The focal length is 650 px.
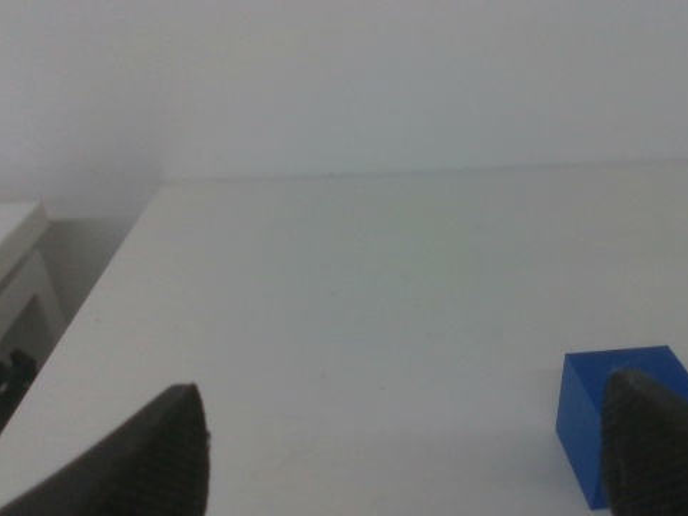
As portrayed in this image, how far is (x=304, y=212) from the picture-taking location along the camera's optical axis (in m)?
0.568

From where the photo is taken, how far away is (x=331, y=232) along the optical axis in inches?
21.00

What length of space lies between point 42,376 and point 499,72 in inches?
16.99

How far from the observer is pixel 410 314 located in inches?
16.74

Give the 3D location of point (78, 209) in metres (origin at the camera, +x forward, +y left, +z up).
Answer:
(0.655, 0.258, 0.047)

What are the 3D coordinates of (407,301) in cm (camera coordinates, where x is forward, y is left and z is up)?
(43.8, -4.3, -3.0)

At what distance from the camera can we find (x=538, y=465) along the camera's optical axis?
0.311 meters

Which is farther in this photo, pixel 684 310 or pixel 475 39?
pixel 475 39

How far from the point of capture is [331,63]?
22.61 inches

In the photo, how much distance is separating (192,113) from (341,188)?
5.91 inches

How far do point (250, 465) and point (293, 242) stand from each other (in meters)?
0.225

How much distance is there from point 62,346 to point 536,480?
0.973 feet

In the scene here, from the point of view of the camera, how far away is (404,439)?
0.333 metres

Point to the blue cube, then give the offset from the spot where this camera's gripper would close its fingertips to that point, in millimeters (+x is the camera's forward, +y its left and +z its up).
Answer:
(585, 420), offset (169, -97, -43)

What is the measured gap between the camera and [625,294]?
16.82 inches

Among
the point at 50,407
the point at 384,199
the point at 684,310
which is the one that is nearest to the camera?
the point at 50,407

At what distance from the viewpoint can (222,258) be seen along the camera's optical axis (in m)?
0.508

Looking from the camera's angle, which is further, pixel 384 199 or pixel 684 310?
pixel 384 199
